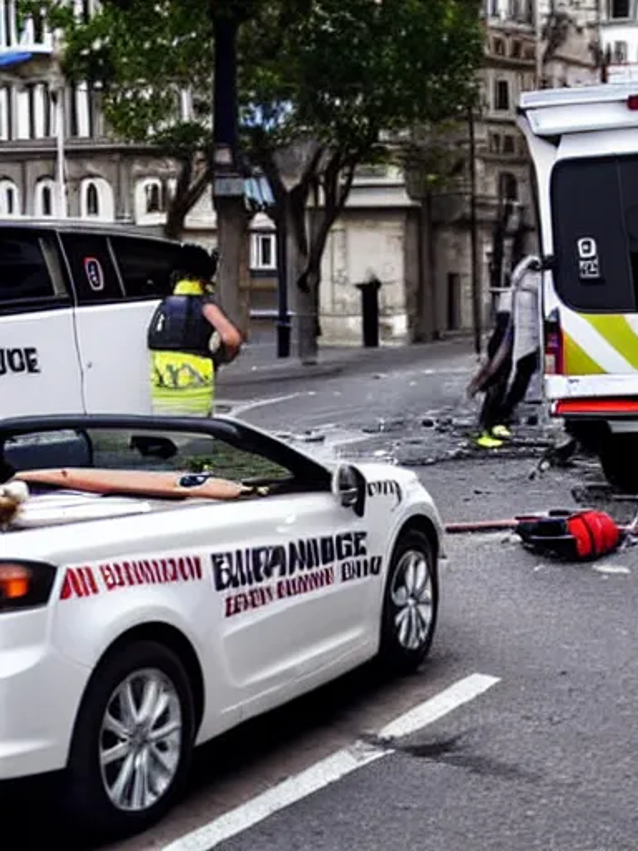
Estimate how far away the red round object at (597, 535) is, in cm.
1022.7
